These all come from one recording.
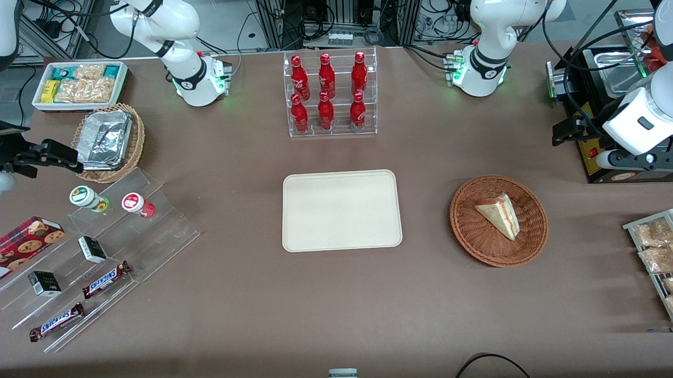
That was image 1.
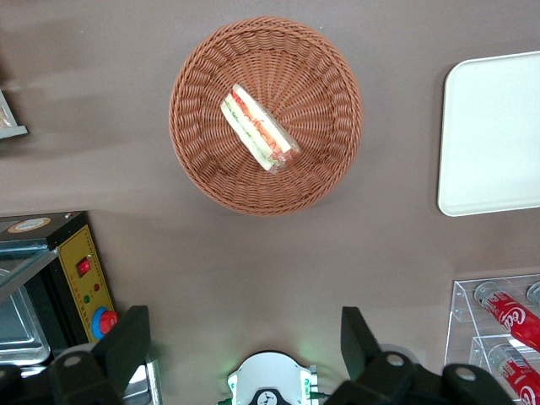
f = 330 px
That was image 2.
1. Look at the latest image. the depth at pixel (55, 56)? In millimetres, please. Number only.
510
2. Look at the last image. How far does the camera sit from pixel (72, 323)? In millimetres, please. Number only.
544
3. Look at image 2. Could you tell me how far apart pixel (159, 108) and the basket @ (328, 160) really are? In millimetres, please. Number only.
292
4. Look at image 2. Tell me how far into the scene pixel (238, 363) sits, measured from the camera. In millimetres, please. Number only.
733
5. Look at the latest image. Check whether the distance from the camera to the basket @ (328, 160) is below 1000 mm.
Yep
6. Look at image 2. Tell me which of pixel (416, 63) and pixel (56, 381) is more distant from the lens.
pixel (416, 63)
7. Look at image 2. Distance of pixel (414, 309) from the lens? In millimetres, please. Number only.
682
